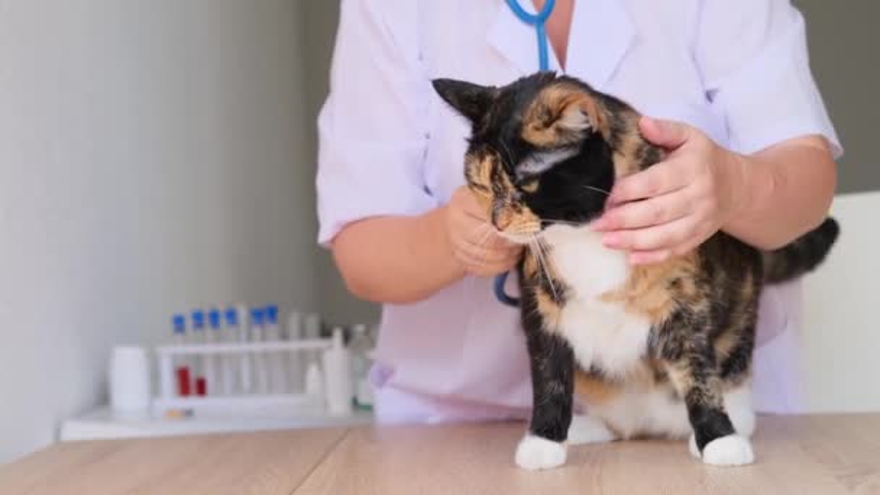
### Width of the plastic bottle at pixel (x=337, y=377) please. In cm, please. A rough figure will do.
It measures about 4 centimetres.

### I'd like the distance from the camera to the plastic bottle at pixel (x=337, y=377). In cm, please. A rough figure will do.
Maybe 223 centimetres.

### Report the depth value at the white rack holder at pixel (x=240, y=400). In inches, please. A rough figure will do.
Around 84 inches.

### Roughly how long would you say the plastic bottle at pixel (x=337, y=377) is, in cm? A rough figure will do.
Best guess, 12 centimetres.

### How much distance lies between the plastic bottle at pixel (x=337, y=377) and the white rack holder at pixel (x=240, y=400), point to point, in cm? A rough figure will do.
It comes to 15 centimetres.

